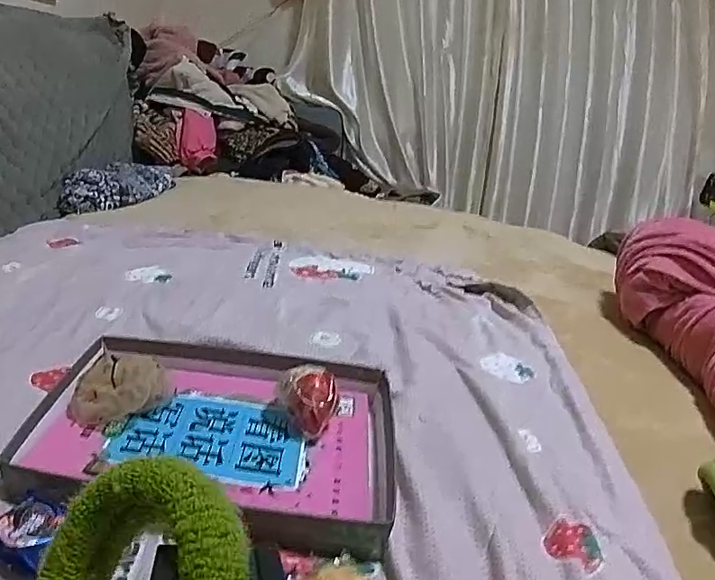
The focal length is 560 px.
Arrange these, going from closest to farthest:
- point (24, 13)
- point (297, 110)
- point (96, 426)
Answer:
1. point (96, 426)
2. point (24, 13)
3. point (297, 110)

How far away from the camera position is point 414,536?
38.0cm

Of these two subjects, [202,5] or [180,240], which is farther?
[202,5]

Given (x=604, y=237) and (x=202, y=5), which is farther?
(x=202, y=5)

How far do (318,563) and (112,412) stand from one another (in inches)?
9.03

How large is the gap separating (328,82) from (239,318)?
2181 mm

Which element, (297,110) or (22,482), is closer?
(22,482)

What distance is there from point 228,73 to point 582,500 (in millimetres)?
2263

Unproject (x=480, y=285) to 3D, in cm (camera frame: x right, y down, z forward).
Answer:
(20.6, -1.4, 91.9)

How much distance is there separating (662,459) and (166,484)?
61.8 centimetres

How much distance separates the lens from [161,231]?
3.269ft

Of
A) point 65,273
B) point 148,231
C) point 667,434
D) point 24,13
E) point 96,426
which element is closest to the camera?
point 96,426

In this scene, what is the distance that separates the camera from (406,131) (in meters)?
2.673

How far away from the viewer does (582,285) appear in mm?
1176

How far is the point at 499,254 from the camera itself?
1.297m

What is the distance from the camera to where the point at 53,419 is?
1.417 feet

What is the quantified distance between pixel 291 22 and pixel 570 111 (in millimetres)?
1439

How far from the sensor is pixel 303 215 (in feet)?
4.508

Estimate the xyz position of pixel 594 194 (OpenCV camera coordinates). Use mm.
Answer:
(1293, -567, 2788)

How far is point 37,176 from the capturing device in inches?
45.93

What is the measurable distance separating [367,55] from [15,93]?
71.73 inches

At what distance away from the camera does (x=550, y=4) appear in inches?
96.60

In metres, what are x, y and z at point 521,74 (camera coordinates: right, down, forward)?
(0.866, -1.108, 2.579)
